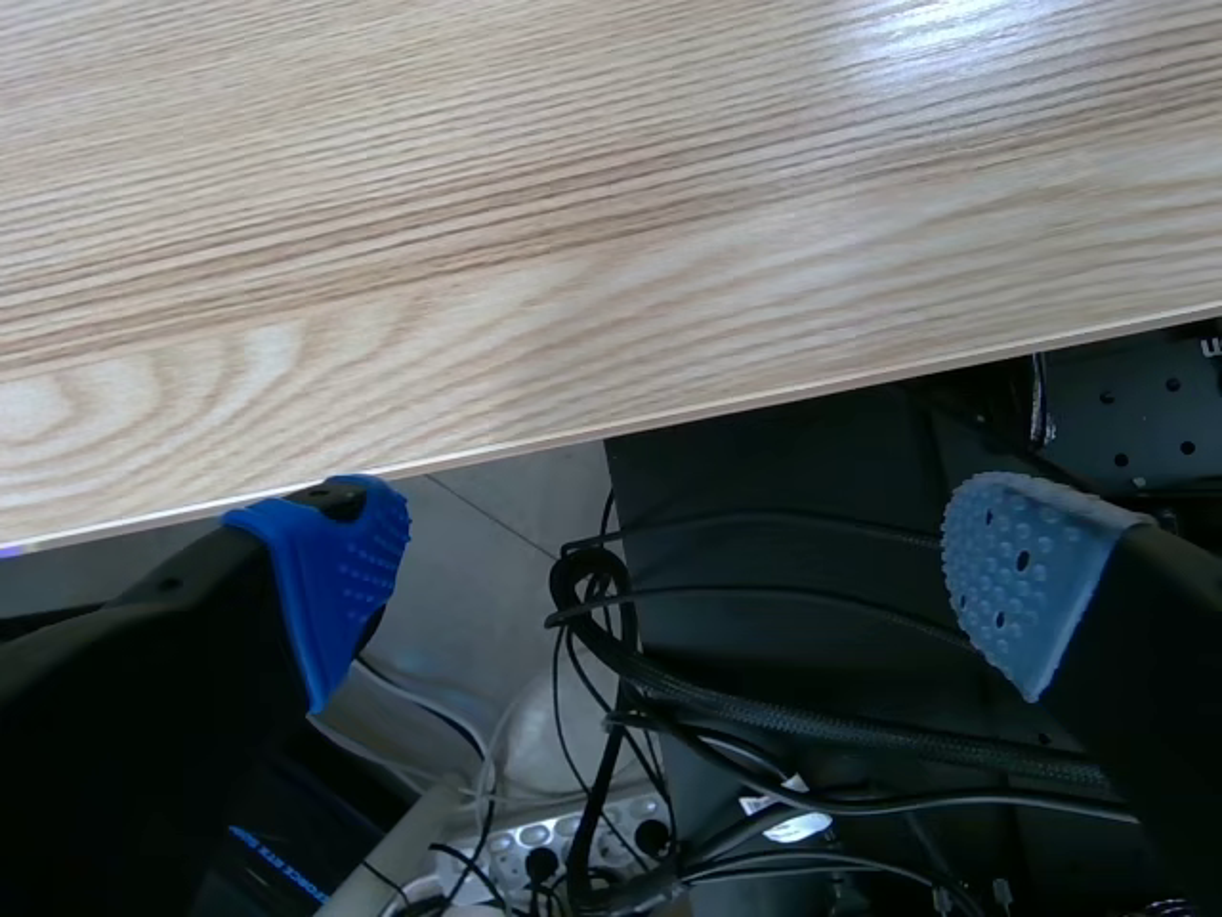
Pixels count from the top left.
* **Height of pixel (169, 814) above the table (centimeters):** 7.5
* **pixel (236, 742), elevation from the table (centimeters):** 6.3
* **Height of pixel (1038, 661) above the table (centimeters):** 4.4
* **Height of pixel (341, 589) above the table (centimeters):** 4.6
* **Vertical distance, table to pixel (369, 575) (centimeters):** 4.0
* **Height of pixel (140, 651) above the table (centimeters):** 7.9
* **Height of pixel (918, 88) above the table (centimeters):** 0.0
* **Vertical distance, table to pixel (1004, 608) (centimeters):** 3.8
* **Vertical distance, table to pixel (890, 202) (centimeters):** 0.0
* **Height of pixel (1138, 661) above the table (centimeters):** 5.9
